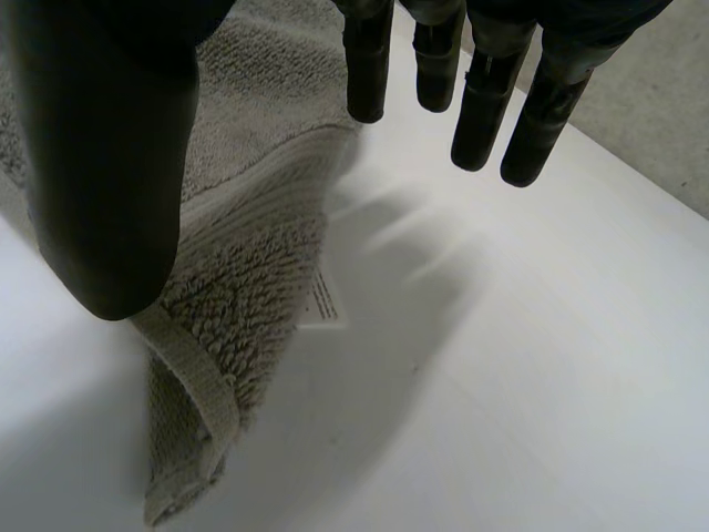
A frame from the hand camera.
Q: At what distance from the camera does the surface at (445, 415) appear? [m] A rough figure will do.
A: 0.15 m.
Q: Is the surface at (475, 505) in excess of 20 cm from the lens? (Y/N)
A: N.
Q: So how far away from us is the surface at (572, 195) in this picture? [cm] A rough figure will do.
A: 36 cm.
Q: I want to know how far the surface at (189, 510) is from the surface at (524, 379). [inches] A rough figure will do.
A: 5 in.
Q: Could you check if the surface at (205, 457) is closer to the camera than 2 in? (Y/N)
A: N.
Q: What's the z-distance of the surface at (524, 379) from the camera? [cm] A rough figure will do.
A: 17 cm.
